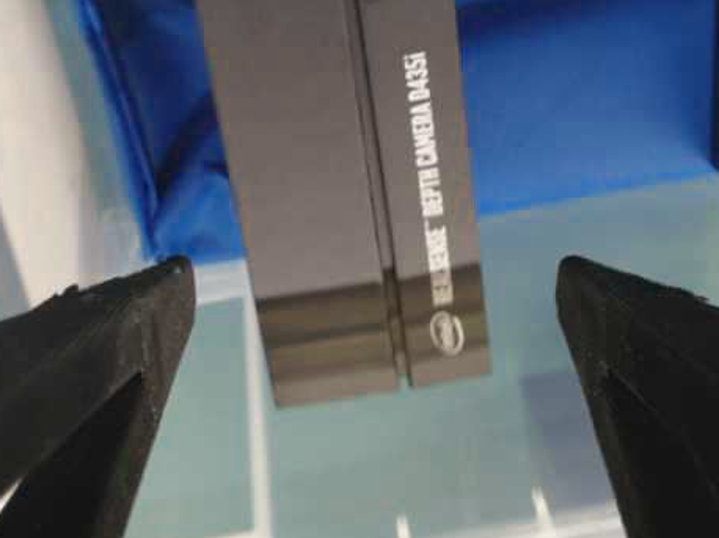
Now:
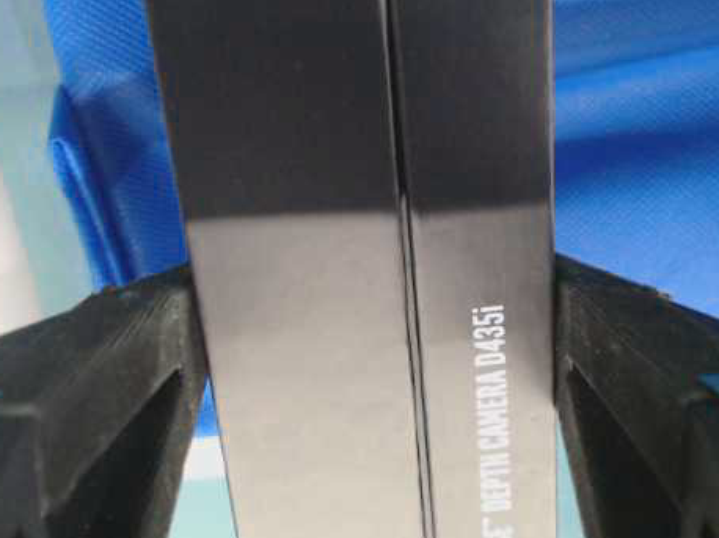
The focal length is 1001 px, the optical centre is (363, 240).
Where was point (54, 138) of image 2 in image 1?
out of view
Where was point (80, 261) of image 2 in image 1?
[100, 98]
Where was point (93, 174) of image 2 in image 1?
[106, 32]
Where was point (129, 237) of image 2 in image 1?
[135, 87]
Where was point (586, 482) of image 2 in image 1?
on the gripper
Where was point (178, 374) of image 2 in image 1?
on the gripper
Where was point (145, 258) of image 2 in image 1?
[147, 104]
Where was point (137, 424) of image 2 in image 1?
on the gripper
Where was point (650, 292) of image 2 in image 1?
on the gripper
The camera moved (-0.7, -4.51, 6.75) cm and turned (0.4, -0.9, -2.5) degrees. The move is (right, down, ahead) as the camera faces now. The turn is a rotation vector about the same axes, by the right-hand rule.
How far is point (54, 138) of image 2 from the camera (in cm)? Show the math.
Same point in image 1: out of view, so can't triangulate
Estimated depth ≈ 19.7 cm
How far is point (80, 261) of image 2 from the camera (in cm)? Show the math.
Same point in image 1: (100, 98)
Lens distortion: small
Corrected for the turn = (100, 98) rotated by (-0.4, 0.9, 2.5) degrees = (123, 95)
Parallax in y = 95 − 261 = -166 px
Pixels from centre = 95 − 240 = -145 px
Depth = (focal length × move down − pixels from centre × move ahead) ÷ parallax = (1001 × (-4.51) − (-145) × 6.75) ÷ (-166) = (-4514.51 − (-978.75)) ÷ (-166) = -3535.76 ÷ (-166) = 21.3 cm
